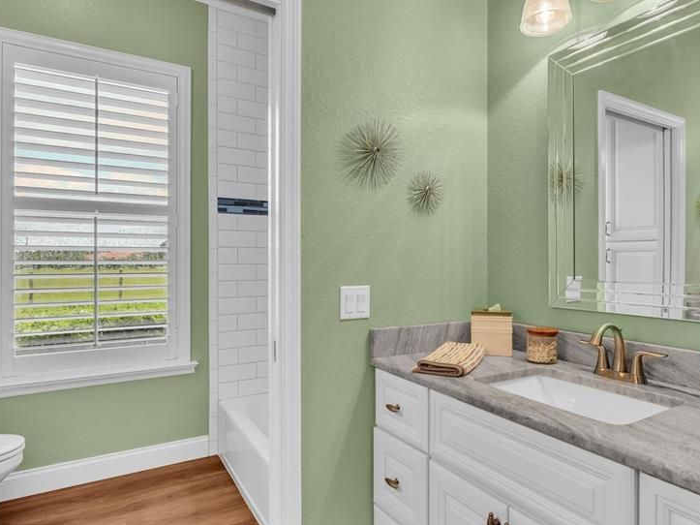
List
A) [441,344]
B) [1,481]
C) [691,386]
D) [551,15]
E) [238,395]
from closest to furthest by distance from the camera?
[691,386], [551,15], [441,344], [1,481], [238,395]

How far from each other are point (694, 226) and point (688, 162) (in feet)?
0.59

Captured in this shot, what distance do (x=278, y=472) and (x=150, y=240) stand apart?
169 cm

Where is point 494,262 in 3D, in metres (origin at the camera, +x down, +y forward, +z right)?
(0.00, 1.92, 0.60)

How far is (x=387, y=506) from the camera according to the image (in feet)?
5.37

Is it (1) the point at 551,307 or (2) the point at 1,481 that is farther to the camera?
(2) the point at 1,481

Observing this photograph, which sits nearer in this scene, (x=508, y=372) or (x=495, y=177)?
(x=508, y=372)

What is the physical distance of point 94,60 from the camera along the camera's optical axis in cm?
267

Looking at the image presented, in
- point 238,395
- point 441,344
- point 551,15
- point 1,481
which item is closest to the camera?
point 551,15

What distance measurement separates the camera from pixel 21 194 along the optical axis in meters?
2.55

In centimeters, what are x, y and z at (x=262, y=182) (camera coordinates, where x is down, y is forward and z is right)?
(-52, 314, -56)

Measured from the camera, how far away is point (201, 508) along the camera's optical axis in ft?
7.82

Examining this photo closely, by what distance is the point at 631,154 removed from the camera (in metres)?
1.41

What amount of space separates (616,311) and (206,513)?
206 cm

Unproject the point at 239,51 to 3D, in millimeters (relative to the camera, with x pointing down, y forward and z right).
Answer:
(-1344, 3080, -695)

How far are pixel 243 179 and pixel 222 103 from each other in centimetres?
48

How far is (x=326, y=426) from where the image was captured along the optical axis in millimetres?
1668

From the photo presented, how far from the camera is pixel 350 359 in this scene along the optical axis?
5.59 ft

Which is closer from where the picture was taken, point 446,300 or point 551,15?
point 551,15

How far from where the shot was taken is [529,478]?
108cm

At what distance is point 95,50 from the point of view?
2.67 metres

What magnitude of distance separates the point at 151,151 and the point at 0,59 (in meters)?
0.78

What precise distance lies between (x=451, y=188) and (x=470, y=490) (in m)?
1.11
